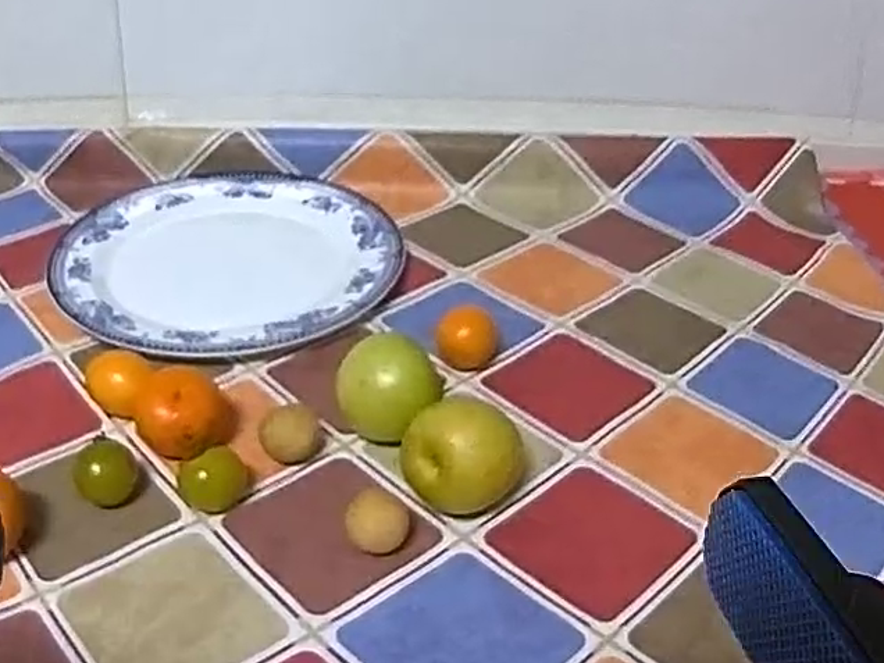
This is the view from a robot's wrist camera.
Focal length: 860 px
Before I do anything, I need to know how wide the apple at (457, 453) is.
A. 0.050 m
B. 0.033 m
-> A
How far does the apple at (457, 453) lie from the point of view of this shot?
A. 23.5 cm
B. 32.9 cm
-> B
